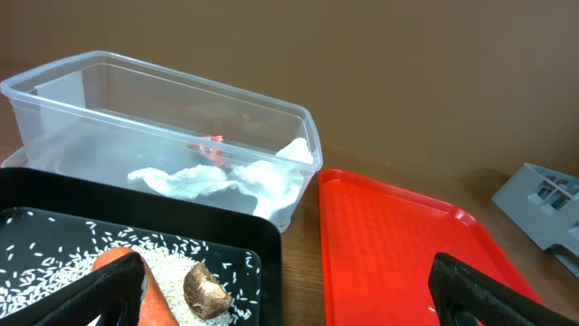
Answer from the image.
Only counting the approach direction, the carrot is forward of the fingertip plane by 2.7 inches.
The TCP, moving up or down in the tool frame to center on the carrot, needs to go 4.5 inches down.
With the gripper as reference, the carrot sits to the left.
